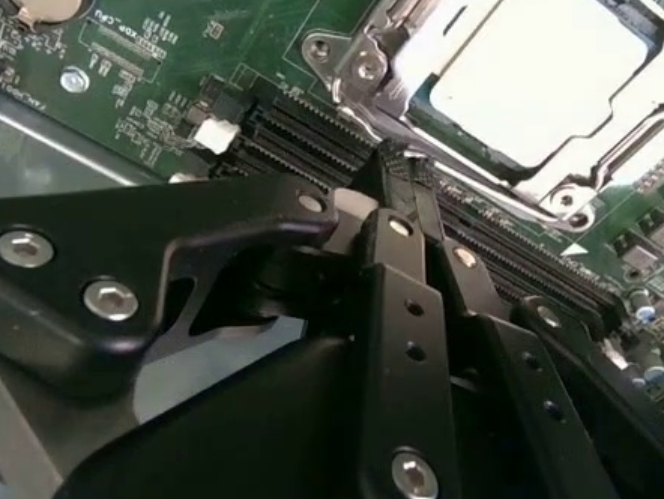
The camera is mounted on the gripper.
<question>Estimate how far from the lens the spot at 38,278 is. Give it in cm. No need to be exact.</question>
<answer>7 cm</answer>
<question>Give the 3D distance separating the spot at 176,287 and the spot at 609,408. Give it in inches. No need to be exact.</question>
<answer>3 in</answer>
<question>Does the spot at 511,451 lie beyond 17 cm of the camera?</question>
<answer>no</answer>
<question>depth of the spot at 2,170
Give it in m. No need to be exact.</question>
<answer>0.16 m</answer>
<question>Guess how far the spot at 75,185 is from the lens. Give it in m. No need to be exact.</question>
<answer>0.17 m</answer>
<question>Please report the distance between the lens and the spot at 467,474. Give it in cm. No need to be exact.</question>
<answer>8 cm</answer>
